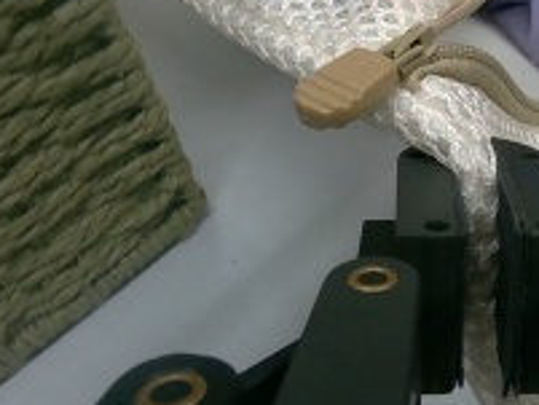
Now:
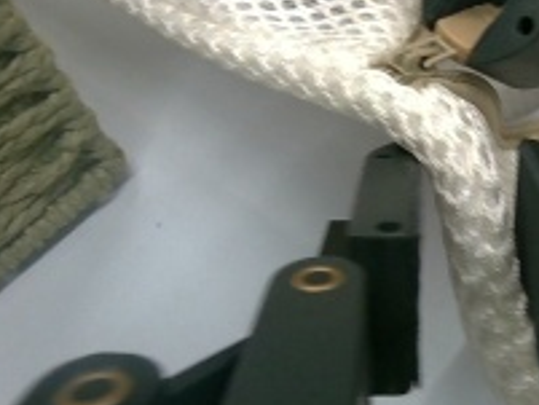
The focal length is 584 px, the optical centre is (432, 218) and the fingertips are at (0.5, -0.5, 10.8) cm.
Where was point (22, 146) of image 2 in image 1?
[131, 187]
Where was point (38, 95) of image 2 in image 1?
[151, 144]
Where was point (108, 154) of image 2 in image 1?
[194, 195]
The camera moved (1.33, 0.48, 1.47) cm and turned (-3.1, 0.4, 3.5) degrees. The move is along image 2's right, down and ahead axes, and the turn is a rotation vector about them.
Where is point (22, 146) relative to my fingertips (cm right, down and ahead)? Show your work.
In image 1: (131, 187)
Lens distortion: small
With the camera's turn undone = (131, 187) rotated by (3.1, -0.4, -3.5) degrees = (122, 174)
Disparity in x = 122 - 22 = 100 px
Pixels from centre = 122 - 432 = -310 px
Depth = (focal length × move right - pixels from centre × move ahead) / disparity = (584 × 1.33 - (-310) × 1.47) / 100 = (776.72 - (-455.7)) / 100 = 1232.42 / 100 = 12.3 cm
Right of the camera = (x - centre x) × depth / focal length = (22 - 432) × 12.3 / 584 = -8.6 cm
Down from the camera = (y - centre y) × depth / focal length = (146 - 218) × 12.3 / 584 = -1.5 cm
Offset = (right, down, depth) - fingertips = (-8.6, -1.5, 12.3) - (0.5, -0.5, 10.8) = (-9.1, -1.0, 1.5) cm
Would closing now pinch that exact spot? no
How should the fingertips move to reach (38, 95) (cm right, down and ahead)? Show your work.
In image 1: (151, 144)
Lens distortion: small
With the camera's turn undone = (151, 144) rotated by (3.1, -0.4, -3.5) degrees = (139, 129)
Disparity in x = 139 - 38 = 101 px
Pixels from centre = 139 - 432 = -293 px
Depth = (focal length × move right - pixels from centre × move ahead) / disparity = (584 × 1.33 - (-293) × 1.47) / 101 = (776.72 - (-430.71)) / 101 = 1207.43 / 101 = 12.0 cm
Right of the camera = (x - centre x) × depth / focal length = (38 - 432) × 12.0 / 584 = -8.1 cm
Down from the camera = (y - centre y) × depth / focal length = (95 - 218) × 12.0 / 584 = -2.5 cm
Offset = (right, down, depth) - fingertips = (-8.1, -2.5, 12.0) - (0.5, -0.5, 10.8) = (-8.6, -2.0, 1.2) cm
Would closing now pinch that exact spot? no
